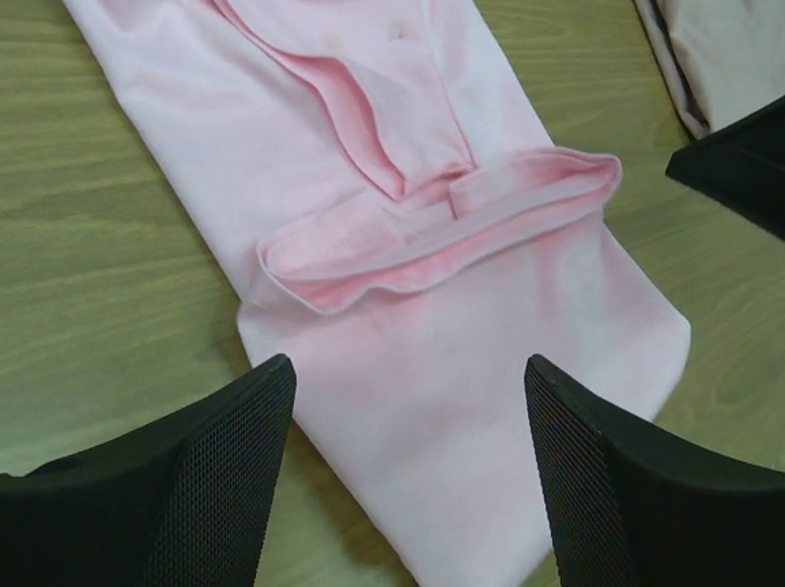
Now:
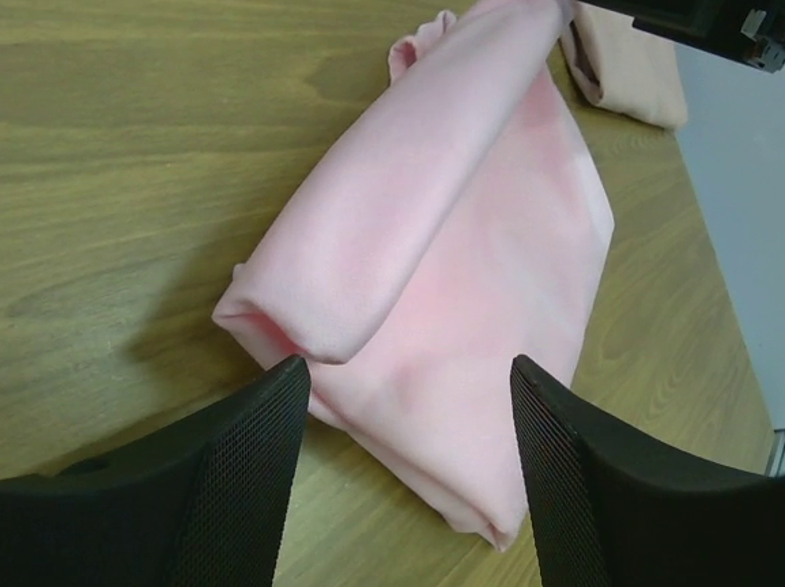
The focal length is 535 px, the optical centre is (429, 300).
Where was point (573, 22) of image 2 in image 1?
[681, 68]
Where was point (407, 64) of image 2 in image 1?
hidden
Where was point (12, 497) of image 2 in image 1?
on the gripper
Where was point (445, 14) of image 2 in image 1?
hidden
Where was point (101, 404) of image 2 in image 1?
hidden
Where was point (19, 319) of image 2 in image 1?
[202, 360]
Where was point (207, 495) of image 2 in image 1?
on the gripper
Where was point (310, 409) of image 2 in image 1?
moved
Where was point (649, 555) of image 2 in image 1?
on the gripper
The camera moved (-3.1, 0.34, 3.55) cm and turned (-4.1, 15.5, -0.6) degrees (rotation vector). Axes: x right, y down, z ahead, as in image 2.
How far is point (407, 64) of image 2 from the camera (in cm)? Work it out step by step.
Match in image 1: hidden, so can't triangulate
Depth ≈ 29.1 cm
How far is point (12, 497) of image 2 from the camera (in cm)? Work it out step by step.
Match in image 1: it moves with the camera, so can't triangulate
Depth ≈ 4.5 cm
